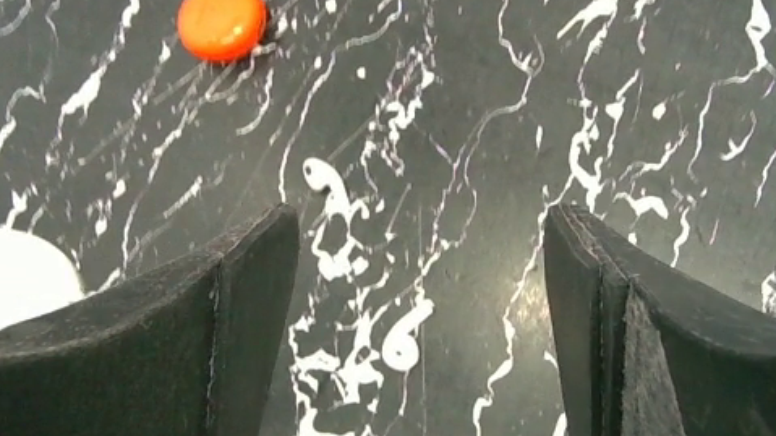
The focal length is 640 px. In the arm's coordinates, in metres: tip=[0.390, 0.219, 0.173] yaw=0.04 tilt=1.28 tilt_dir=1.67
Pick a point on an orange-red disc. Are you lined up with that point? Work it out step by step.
Orange-red disc: pixel (221, 23)
Going straight down, the gripper lands at: (498, 309)
Gap right in the picture ≈ -0.143 m
Gap up in the picture ≈ 0.154 m
Picture right, in the arm's axes = (cos(yaw), sin(yaw)) = (cos(0.04), sin(0.04)) = (0.999, 0.040)
Picture up, in the arm's axes = (-sin(yaw), cos(yaw)) = (-0.040, 0.999)
Move = gap right × picture right + gap up × picture up = -0.143 × (0.999, 0.040) + 0.154 × (-0.040, 0.999) = (-0.149, 0.148) m
Goal = tip + move = (0.390, 0.219) + (-0.149, 0.148) = (0.241, 0.367) m
Length of the move = √((-0.149)² + 0.148²) = 0.210 m
Lined up (within 0.02 m)? 0.210 ≥ 0.02, so no
